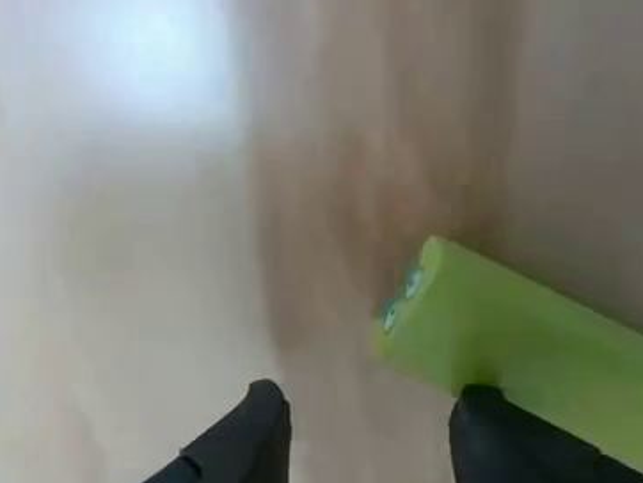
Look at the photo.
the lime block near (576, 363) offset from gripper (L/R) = Right 3.6 centimetres
